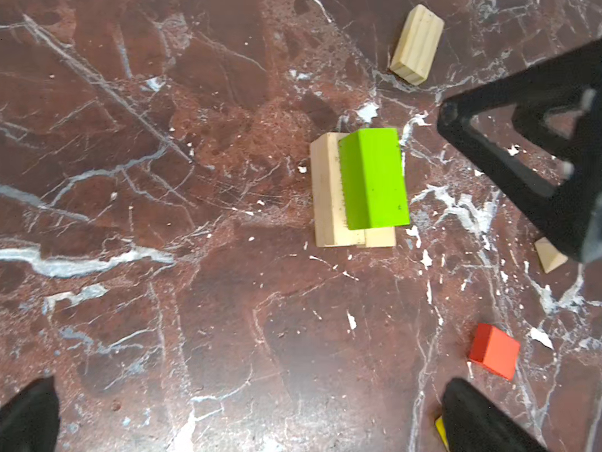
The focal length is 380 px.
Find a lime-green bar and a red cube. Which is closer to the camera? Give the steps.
Lime-green bar: at (371, 160), depth ≈ 24.6 cm
Red cube: at (495, 351), depth ≈ 30.4 cm
Comparison: 24.6 < 30.4
Answer: lime-green bar
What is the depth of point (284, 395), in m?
0.266
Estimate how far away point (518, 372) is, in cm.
32.6
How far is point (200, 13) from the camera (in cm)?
29.0
